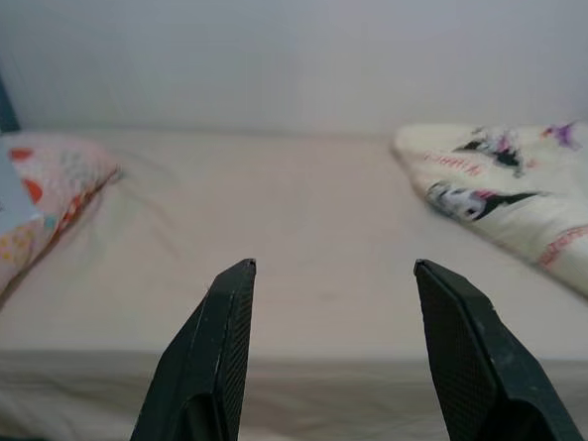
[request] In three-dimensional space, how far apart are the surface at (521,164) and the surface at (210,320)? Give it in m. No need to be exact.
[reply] Approximately 1.13 metres.
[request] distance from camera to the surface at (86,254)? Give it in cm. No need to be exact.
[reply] Estimated at 76 centimetres.
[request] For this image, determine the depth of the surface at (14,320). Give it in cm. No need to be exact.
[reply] Estimated at 65 centimetres.
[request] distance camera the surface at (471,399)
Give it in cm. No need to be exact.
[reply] About 7 centimetres.
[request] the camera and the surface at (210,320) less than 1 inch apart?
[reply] no
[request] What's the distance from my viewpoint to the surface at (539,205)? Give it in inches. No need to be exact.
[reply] About 29 inches.
